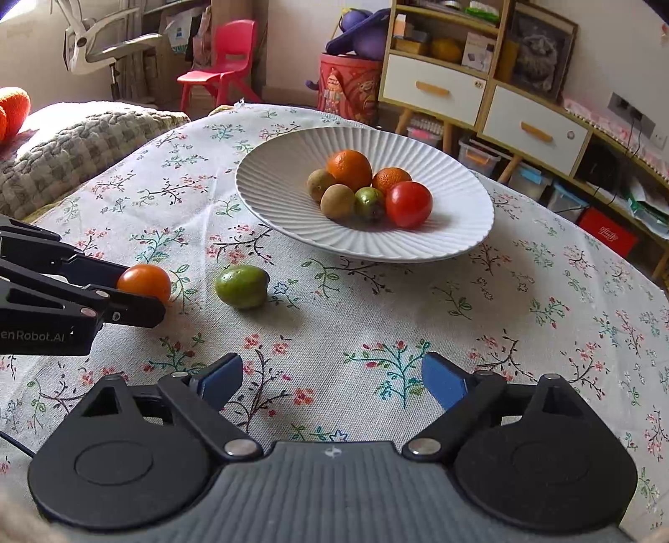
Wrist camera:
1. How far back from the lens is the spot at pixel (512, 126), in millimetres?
820
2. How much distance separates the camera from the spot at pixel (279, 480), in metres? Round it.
0.05
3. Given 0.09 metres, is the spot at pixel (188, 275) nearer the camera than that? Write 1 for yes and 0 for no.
0
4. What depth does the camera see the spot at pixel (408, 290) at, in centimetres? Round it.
21
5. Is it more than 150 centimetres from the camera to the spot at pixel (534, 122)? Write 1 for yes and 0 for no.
0
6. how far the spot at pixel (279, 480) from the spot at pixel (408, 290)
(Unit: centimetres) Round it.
17
